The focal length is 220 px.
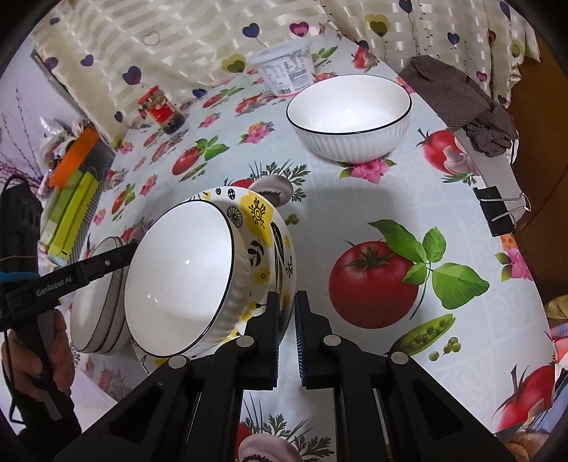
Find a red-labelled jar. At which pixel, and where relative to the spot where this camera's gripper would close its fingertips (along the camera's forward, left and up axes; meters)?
[161, 109], offset (0.269, 0.299, 0.355)

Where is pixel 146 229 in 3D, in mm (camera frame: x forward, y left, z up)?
(300, 221, 19)

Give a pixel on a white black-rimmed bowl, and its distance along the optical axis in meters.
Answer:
[177,277], 0.159 meters

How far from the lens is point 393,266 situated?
0.150 meters

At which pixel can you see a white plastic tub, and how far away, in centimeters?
(287, 71), 27.2 centimeters

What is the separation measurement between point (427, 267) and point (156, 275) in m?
0.214

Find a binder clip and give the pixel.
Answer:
(497, 209)

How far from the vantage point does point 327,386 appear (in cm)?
6.6

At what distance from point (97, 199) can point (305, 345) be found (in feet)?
2.616

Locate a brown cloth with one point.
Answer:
(461, 103)

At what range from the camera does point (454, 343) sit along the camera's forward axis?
10.6 centimetres

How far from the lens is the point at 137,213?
0.341 metres

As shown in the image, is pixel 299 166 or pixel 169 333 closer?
pixel 169 333

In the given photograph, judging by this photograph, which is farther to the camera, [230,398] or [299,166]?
[299,166]

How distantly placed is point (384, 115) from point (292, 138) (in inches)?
4.69

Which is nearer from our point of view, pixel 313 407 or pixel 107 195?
pixel 313 407

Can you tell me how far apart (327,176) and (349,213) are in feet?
0.169

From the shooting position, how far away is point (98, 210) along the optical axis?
44.8cm

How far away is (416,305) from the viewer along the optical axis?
0.429 feet

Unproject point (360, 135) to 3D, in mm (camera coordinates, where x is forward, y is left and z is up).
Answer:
(138, -55, 77)

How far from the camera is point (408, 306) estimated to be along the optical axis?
0.436ft

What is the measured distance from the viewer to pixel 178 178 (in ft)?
1.065
